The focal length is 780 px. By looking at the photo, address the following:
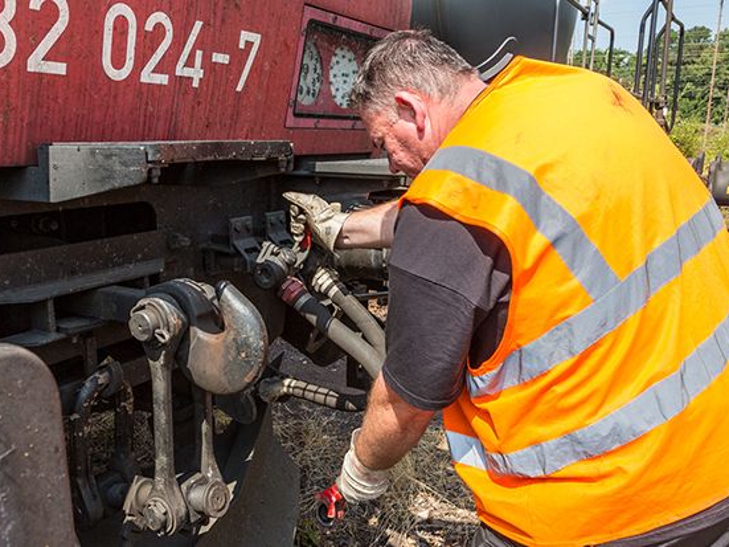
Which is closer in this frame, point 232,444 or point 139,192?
point 139,192

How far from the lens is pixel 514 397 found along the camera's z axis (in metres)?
1.57

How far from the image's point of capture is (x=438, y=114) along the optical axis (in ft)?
5.94

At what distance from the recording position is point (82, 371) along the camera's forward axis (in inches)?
88.8

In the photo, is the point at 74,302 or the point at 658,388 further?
the point at 74,302

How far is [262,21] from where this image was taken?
2.29 meters

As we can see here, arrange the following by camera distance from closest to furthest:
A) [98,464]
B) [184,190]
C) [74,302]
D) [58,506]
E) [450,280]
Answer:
[58,506] < [450,280] < [74,302] < [184,190] < [98,464]

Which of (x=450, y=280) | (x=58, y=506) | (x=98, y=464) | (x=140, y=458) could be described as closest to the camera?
(x=58, y=506)

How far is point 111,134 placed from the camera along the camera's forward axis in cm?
187

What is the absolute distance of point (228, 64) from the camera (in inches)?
86.2

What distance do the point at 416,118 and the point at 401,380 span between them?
0.64 meters

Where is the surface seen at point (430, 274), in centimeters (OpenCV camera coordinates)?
(12, 0, 145)

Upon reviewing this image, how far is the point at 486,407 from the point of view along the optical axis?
5.34 ft

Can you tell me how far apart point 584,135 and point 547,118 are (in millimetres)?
79

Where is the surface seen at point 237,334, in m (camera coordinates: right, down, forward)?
(-0.31, 0.15, 1.87)

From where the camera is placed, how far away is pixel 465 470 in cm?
177

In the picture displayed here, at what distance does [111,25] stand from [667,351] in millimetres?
1386

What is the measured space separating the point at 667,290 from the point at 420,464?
2.39 metres

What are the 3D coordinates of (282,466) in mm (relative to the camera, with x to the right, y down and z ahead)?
(-308, 724, 2896)

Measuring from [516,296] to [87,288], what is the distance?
42.5 inches

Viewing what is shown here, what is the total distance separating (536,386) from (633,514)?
353 mm

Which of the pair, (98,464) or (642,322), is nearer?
(642,322)

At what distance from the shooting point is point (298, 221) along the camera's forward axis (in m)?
2.67
